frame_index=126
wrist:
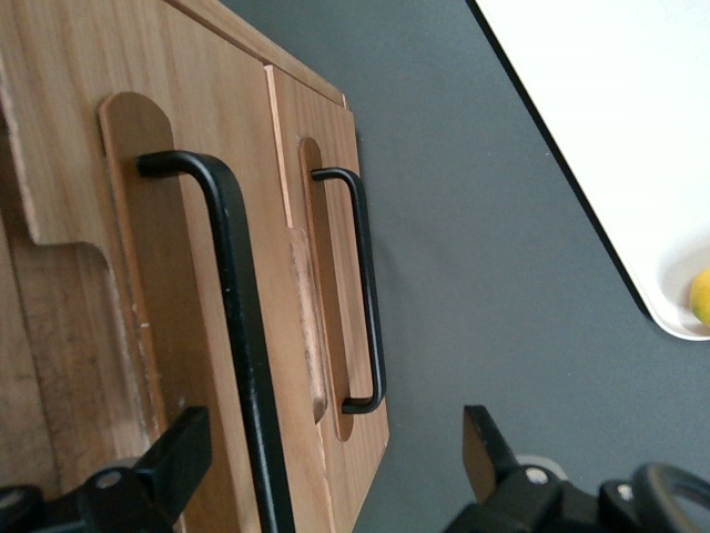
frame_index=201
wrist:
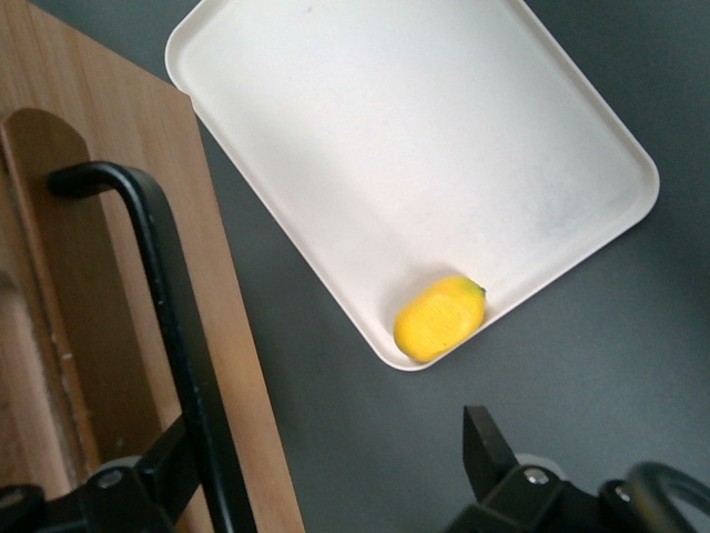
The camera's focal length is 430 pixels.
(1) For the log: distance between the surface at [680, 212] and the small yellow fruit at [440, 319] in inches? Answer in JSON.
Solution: {"answer_in": 8.1}
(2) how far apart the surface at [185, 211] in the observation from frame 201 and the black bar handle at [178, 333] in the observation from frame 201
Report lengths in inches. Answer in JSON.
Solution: {"answer_in": 4.1}
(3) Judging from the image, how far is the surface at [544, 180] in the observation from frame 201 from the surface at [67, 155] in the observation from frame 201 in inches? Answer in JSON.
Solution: {"answer_in": 12.6}
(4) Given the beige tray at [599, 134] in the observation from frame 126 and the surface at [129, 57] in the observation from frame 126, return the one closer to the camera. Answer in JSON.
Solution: {"answer": "surface at [129, 57] in the observation from frame 126"}
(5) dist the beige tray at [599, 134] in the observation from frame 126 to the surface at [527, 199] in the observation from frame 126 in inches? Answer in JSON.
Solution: {"answer_in": 2.9}
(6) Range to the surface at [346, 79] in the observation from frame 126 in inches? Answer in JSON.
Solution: {"answer_in": 15.4}
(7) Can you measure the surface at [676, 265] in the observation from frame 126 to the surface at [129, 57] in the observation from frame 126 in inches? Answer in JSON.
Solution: {"answer_in": 15.3}
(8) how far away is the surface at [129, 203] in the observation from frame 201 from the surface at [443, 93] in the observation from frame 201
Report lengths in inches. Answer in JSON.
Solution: {"answer_in": 11.7}
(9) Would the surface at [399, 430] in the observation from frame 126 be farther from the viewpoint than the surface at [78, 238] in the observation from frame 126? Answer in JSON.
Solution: {"answer": true}
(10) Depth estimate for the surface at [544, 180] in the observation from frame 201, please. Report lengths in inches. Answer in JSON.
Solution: {"answer_in": 13.6}
